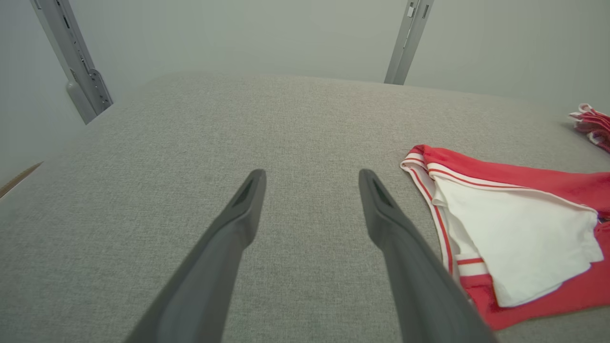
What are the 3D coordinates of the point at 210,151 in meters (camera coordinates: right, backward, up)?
(-0.107, -0.262, 0.014)

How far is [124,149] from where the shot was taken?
0.259m

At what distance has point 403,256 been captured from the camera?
0.218 feet

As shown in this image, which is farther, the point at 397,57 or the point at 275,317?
the point at 397,57

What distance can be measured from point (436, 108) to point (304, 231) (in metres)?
0.332

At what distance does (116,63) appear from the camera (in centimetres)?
72.7

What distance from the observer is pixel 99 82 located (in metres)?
0.751

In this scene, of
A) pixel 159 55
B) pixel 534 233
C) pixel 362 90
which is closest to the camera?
pixel 534 233

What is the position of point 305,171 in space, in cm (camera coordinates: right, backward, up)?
(0.1, -25.0, -0.9)

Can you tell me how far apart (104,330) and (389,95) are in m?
0.470

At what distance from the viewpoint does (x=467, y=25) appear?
0.672 m

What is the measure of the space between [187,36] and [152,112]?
495 millimetres

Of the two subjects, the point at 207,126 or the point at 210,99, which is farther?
the point at 210,99

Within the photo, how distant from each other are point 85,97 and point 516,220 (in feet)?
3.308

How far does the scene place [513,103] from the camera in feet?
1.558

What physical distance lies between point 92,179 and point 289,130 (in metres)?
0.217

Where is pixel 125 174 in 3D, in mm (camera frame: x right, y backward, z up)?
(-183, -231, -11)

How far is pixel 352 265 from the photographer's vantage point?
18.8cm

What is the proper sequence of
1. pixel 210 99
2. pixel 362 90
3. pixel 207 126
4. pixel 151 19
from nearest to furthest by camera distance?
pixel 207 126 → pixel 210 99 → pixel 362 90 → pixel 151 19

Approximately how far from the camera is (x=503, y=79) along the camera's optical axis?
30.45 inches

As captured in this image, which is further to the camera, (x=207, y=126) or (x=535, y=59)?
(x=535, y=59)

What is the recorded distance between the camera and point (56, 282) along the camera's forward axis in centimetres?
15.8

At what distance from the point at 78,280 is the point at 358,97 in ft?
1.329
